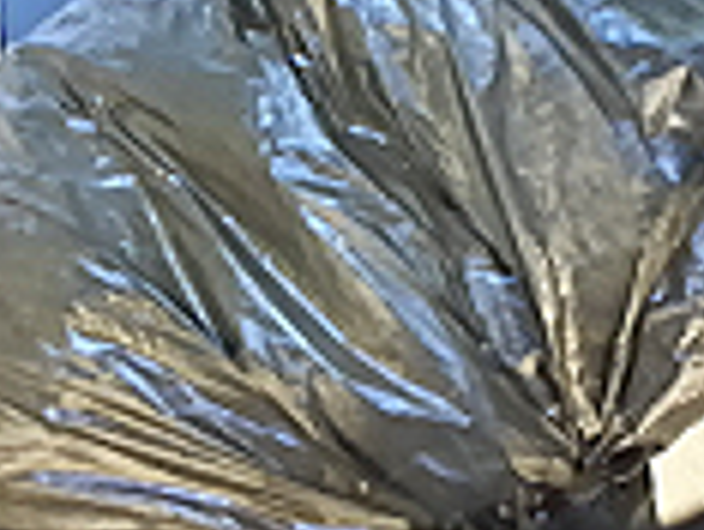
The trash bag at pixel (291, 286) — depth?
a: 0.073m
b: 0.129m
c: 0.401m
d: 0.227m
b
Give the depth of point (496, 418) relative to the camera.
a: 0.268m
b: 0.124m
b
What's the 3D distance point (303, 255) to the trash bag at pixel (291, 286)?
0.008m
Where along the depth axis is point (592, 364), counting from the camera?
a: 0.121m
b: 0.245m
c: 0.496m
a
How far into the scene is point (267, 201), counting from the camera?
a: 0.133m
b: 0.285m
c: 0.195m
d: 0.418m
a
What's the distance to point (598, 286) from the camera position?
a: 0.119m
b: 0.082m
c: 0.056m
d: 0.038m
a
